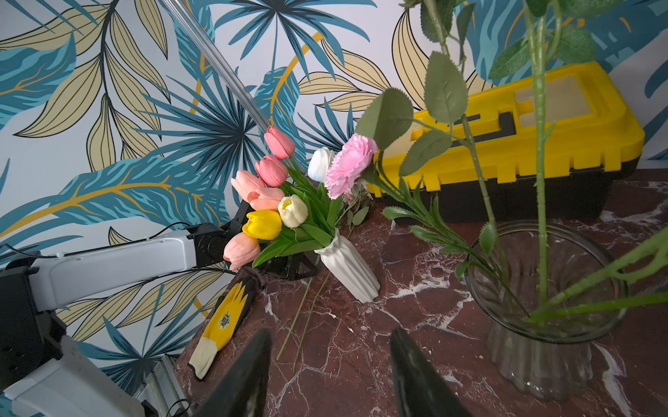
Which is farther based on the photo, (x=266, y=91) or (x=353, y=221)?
(x=266, y=91)

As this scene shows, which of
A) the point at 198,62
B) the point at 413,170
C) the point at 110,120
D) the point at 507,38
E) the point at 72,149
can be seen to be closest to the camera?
the point at 413,170

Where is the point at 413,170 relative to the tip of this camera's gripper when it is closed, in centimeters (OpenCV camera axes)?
(8.5, -8.4, 13.9)

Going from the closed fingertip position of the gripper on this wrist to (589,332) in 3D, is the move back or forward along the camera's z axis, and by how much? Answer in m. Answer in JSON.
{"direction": "forward", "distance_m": 0.064}

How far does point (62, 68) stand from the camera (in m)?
0.52

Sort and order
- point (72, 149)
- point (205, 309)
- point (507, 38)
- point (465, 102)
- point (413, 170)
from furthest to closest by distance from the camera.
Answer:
point (205, 309), point (72, 149), point (507, 38), point (413, 170), point (465, 102)

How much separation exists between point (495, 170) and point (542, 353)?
8.94 inches

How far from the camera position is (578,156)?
297 millimetres

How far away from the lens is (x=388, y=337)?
1.385ft

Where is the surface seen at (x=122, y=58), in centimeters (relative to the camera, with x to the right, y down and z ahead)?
(-52.1, -34.7, 59.3)

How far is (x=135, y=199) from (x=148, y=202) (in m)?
0.03

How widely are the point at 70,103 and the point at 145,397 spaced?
71.9 cm

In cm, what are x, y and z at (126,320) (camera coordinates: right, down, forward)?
(-54.9, 29.3, 63.7)

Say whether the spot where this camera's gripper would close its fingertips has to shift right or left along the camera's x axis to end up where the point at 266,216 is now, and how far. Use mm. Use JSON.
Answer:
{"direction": "left", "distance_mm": 75}

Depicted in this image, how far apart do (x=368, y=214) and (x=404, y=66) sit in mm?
335

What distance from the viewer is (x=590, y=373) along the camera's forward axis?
0.816 feet

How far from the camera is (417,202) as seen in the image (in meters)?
0.21

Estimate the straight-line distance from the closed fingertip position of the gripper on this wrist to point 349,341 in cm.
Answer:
40.9

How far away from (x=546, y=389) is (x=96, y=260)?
1.921 feet

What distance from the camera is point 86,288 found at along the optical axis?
0.32 meters

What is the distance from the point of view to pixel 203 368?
581 millimetres

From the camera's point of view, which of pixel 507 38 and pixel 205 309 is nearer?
pixel 507 38

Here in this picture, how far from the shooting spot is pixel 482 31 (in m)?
0.40

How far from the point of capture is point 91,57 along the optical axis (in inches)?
21.77

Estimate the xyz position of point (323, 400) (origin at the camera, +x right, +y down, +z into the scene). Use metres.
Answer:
(-0.009, 0.321, 0.413)

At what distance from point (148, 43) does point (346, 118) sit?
22.25 inches
